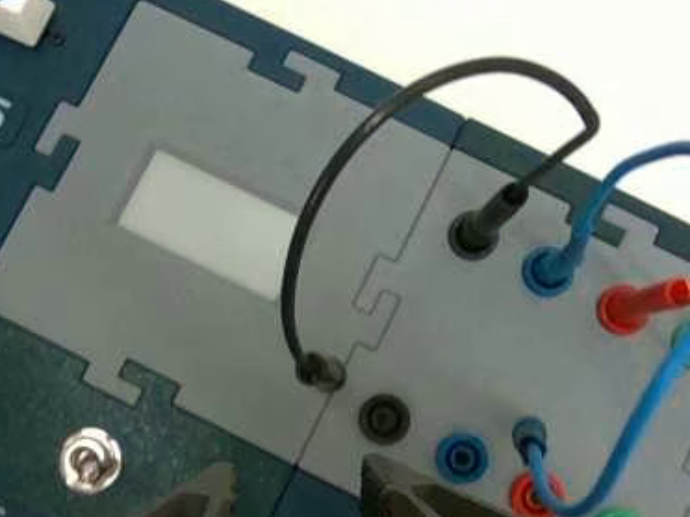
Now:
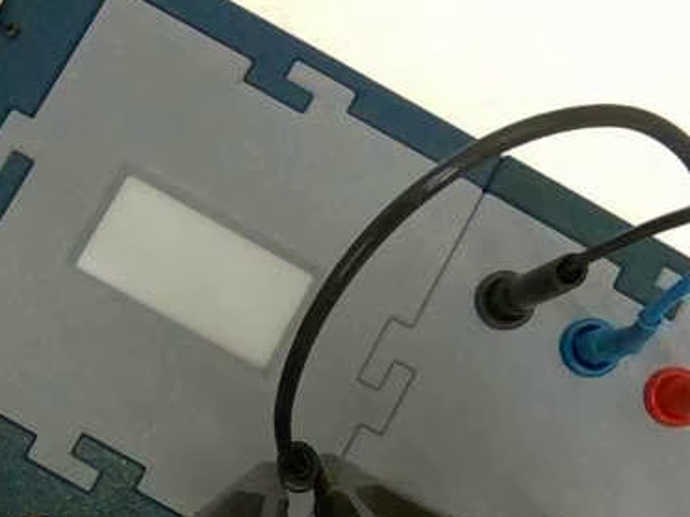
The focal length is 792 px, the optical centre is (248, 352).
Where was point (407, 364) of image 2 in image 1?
[393, 292]
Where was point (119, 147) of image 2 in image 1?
[148, 126]
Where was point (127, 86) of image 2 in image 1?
[153, 78]
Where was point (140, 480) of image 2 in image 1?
[175, 396]
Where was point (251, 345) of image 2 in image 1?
[262, 283]
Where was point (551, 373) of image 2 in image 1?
[517, 294]
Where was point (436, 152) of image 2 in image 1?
[410, 118]
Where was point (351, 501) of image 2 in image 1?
on the gripper
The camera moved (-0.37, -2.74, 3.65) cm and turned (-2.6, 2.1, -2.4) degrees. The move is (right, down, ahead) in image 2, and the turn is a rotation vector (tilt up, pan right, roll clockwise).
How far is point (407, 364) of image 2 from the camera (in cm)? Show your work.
In image 1: (393, 292)
Lens distortion: small
Without the rotation = (393, 292) rotated by (2.6, -2.1, 2.4) degrees = (367, 262)
Disparity in y = 262 - 364 = -102 px
Pixels from centre = 262 - 352 = -90 px
Depth = (focal length * move down - pixels from centre * move ahead) / disparity = (792 * (-2.74) - (-90) * 3.65) / (-102) = (-2170.08 - (-328.5)) / (-102) = -1841.58 / (-102) = 18.1 cm
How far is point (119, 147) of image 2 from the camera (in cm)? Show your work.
In image 1: (148, 126)
Lens distortion: small
Without the rotation = (148, 126) rotated by (2.6, -2.1, 2.4) degrees = (127, 81)
Disparity in y = 81 - 147 = -66 px
Pixels from centre = 81 - 352 = -271 px
Depth = (focal length * move down - pixels from centre * move ahead) / disparity = (792 * (-2.74) - (-271) * 3.65) / (-66) = (-2170.08 - (-989.15)) / (-66) = -1180.93 / (-66) = 17.9 cm
